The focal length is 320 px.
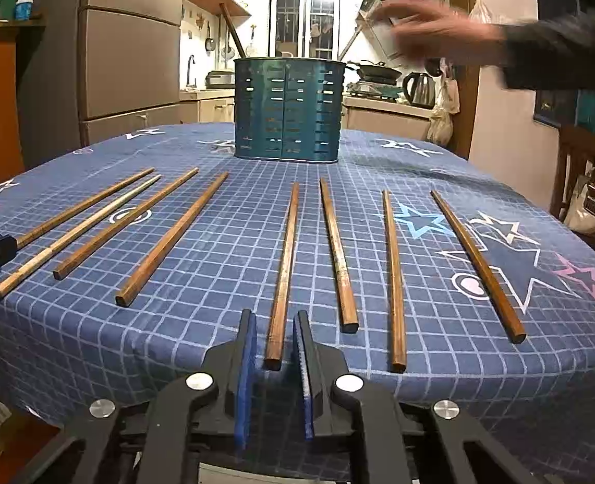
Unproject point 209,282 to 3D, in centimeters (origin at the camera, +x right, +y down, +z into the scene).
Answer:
(-4.6, 2.1, 16.5)

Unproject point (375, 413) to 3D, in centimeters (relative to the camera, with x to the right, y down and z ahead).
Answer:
(1.8, 3.8, 6.4)

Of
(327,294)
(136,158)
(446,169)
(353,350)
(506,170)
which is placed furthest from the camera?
(506,170)

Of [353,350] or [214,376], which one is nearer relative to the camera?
[214,376]

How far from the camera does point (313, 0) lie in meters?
2.86

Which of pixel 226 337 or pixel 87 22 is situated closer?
pixel 226 337

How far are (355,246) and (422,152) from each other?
48.3 cm

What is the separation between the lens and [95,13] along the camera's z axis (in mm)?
607

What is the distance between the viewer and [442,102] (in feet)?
4.32

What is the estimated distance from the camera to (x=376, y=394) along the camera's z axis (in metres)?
0.07

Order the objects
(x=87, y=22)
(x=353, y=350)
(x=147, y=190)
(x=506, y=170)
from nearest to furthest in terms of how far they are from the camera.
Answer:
(x=353, y=350)
(x=147, y=190)
(x=87, y=22)
(x=506, y=170)

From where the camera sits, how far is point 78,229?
0.20m

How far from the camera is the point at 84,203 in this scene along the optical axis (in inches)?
9.87

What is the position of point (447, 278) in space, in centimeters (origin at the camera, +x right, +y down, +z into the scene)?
(9.2, 2.2, 18.2)

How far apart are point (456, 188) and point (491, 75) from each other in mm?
1238

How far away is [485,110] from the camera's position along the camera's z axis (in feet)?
3.95

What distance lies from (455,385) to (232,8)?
338.2cm

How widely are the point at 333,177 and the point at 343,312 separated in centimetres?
24.8

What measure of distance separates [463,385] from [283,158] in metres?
0.37

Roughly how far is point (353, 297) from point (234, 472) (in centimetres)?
78.5

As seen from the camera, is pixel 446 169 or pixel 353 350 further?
pixel 446 169

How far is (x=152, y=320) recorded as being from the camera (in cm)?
13.2

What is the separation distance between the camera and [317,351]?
3.74 inches
